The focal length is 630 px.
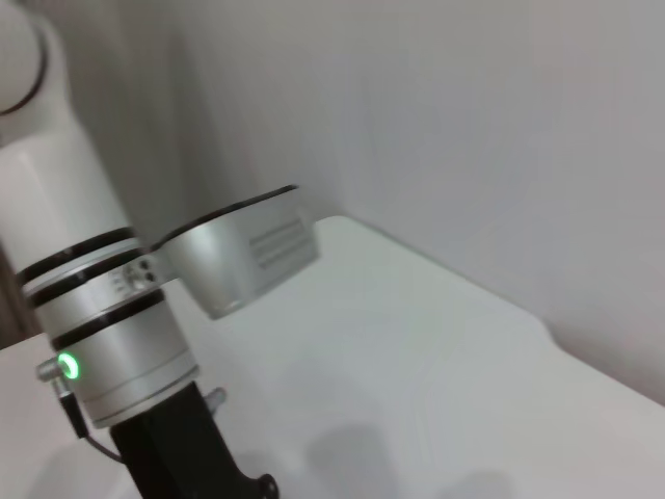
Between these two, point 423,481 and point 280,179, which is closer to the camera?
point 423,481

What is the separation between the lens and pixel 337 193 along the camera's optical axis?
0.87 meters

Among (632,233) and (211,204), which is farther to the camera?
(211,204)

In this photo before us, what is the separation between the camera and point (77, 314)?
299mm

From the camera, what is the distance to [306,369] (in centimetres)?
59.2

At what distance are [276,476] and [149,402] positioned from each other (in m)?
0.21

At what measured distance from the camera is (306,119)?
0.86 metres

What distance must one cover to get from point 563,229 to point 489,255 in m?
0.10

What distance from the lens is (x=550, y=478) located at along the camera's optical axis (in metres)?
0.44

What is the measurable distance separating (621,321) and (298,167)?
53.3cm

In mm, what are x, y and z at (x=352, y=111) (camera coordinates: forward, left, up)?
(758, -16, 168)

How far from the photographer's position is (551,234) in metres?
0.56

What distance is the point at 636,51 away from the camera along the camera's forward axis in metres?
0.44

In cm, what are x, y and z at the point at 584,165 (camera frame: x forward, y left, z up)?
(50.7, -19.6, 6.8)

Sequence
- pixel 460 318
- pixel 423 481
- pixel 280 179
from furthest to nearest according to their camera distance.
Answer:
pixel 280 179
pixel 460 318
pixel 423 481

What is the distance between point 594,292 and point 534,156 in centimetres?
12.8

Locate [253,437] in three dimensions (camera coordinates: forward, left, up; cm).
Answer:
(52.4, 7.2, -15.5)

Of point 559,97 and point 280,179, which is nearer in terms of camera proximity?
point 559,97

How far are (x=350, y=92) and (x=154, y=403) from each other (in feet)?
1.72

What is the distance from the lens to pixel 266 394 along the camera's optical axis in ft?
1.87

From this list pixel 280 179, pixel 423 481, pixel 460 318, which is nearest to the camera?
pixel 423 481

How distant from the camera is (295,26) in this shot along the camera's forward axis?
79.2 cm

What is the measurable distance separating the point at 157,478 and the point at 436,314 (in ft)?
1.26
